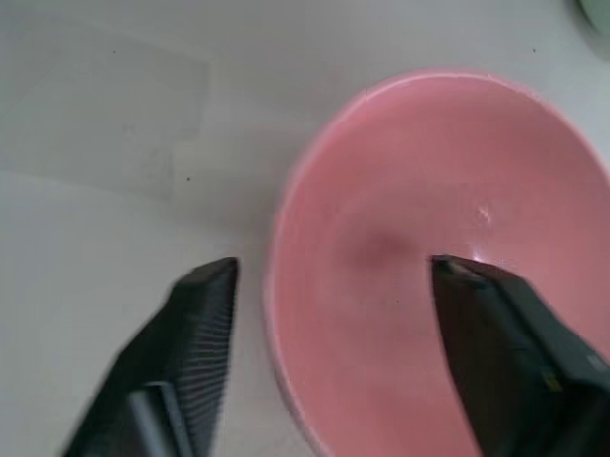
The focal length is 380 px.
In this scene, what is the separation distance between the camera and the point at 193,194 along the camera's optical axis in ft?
0.462

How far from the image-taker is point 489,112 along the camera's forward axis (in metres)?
0.117

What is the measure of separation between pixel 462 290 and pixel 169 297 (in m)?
0.062

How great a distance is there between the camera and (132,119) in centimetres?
13.7

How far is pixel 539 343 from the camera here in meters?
0.060

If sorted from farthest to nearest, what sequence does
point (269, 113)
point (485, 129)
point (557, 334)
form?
point (269, 113), point (485, 129), point (557, 334)

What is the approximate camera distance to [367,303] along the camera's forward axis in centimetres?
13.0

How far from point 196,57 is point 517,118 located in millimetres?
119

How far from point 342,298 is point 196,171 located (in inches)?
2.83

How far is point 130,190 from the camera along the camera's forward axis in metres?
0.134

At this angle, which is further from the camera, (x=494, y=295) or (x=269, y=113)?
(x=269, y=113)

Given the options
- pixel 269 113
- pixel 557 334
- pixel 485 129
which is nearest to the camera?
pixel 557 334

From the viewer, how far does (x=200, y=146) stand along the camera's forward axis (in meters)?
0.144

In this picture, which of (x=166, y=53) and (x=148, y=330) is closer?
(x=148, y=330)

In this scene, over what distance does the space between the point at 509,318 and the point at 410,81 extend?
0.228ft

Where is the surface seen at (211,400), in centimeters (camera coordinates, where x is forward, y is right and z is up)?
(7.3, -1.7, -3.4)

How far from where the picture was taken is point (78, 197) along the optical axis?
0.422ft

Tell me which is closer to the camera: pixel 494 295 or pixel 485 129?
pixel 494 295

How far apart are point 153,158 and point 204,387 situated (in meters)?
0.096

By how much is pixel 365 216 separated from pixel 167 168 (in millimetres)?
75

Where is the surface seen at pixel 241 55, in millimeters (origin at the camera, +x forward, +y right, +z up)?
(153, -24, 71)

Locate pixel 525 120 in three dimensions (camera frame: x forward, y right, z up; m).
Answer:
(0.118, 0.072, 0.035)

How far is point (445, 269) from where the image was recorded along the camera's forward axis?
0.303 feet
